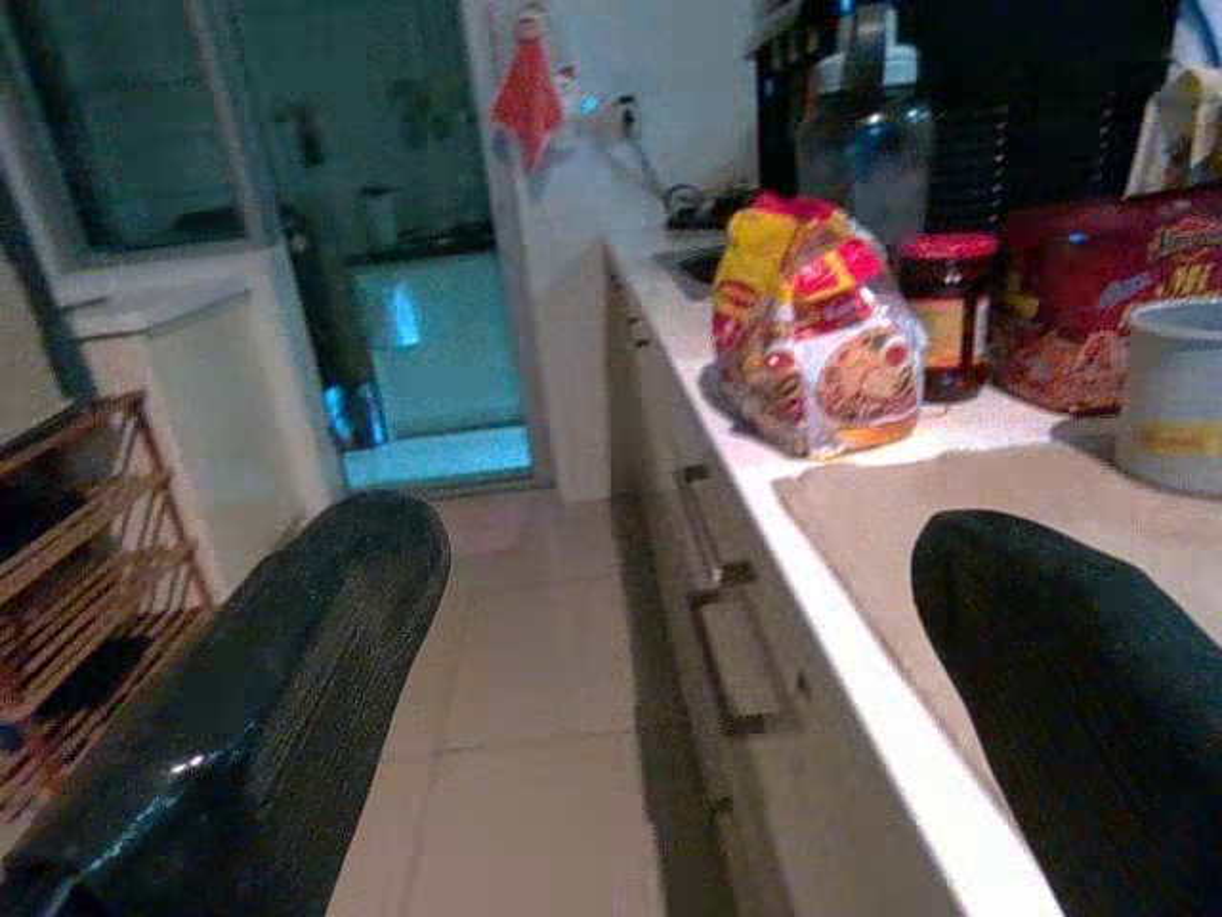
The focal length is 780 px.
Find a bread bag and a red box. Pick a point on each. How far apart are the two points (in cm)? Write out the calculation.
Bread bag: pixel (823, 333), depth ~ 46.5 cm
Red box: pixel (1089, 289), depth ~ 47.2 cm
Offset across the image ~ 16.8 cm
Depth offset = 47.2 - 46.5 = 0.7 cm
Total distance = sqrt(offset across the image**2 + depth offset**2) = sqrt(16.8**2 + 0.7**2) = 16.8 cm
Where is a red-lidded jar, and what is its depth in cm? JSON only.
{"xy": [946, 304], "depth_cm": 51.4}
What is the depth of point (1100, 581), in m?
0.073
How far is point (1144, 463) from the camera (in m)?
0.397
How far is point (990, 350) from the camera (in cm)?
54.2
